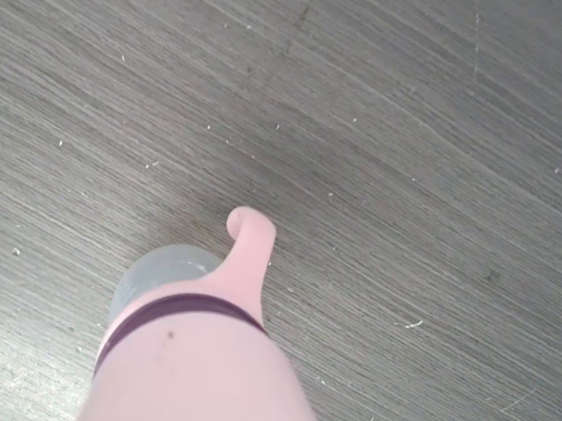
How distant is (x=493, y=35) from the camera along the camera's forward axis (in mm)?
314

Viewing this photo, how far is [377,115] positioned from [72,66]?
0.199m

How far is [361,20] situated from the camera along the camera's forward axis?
294 millimetres

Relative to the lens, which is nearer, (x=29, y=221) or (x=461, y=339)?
(x=29, y=221)

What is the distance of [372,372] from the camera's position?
305 mm

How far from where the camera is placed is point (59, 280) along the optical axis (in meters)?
0.256

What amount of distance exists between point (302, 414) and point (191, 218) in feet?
0.669

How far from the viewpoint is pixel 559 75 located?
0.325 meters

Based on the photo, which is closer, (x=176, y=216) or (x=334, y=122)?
(x=176, y=216)

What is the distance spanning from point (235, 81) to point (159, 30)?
5.7cm

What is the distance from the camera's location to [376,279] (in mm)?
303

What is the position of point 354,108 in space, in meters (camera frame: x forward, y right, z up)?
(0.295, 0.044, 0.061)

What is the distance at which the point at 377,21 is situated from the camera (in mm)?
296

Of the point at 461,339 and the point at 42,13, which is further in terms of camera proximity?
the point at 461,339

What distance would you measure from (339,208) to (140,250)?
0.134m

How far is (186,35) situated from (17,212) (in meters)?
0.151

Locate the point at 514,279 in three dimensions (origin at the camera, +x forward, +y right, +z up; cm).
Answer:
(32.4, 15.3, -4.5)

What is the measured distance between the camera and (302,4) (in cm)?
28.5

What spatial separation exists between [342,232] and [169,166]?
12.2cm

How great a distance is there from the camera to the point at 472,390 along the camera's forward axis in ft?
1.054

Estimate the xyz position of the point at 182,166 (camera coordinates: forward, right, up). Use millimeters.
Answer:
(271, -66, 26)
